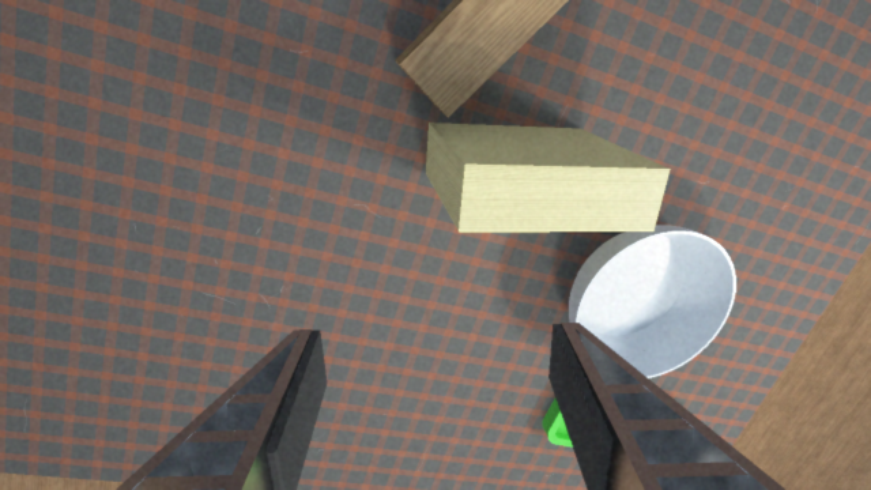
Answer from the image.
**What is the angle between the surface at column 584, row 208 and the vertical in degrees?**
90°.

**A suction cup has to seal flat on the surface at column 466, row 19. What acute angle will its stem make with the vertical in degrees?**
0°.

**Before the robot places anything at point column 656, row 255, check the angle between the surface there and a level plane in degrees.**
0°.

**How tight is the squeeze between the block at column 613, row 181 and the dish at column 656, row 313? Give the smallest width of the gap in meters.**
0.05 m.

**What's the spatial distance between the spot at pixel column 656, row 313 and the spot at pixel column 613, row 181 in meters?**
0.22 m.

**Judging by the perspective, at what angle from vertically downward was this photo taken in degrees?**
26°.

